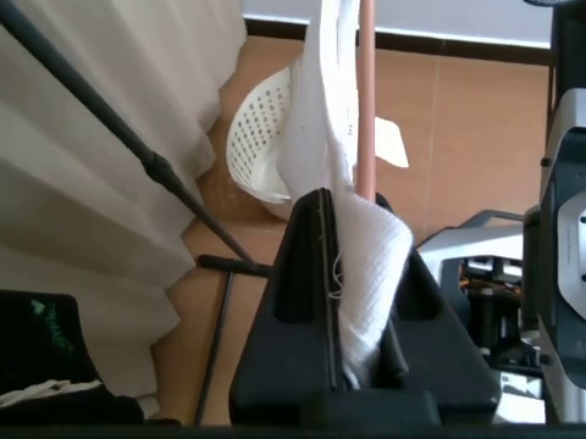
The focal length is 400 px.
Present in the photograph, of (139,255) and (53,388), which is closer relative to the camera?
(53,388)

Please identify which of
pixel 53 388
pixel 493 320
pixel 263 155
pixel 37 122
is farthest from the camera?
pixel 263 155

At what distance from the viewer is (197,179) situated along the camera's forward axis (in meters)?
1.443

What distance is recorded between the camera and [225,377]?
4.017 feet

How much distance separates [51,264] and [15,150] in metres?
0.251

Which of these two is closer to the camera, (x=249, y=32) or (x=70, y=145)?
(x=70, y=145)

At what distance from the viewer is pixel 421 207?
1.304 meters

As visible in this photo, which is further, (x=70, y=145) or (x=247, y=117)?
(x=247, y=117)

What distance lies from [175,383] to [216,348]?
167 mm

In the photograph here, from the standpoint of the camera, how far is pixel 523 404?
35.78 inches

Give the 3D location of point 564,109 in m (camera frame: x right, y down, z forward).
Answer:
(0.302, -0.123, 0.422)

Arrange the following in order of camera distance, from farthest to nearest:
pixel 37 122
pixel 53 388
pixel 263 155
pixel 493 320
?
1. pixel 263 155
2. pixel 493 320
3. pixel 37 122
4. pixel 53 388

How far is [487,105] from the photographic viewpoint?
54.42 inches

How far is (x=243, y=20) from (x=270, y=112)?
0.475 metres

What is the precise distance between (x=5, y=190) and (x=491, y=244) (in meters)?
1.058

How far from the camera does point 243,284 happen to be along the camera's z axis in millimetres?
1307

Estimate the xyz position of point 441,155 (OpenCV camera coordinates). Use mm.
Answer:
(517, -224, 1350)

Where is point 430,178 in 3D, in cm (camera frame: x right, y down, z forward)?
(47.1, -14.1, 133.1)

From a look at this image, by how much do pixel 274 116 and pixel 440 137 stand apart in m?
0.590

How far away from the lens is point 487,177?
129.6 cm

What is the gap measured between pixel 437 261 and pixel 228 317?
67.2cm

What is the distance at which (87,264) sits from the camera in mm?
898

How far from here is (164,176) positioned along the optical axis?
57.9 cm
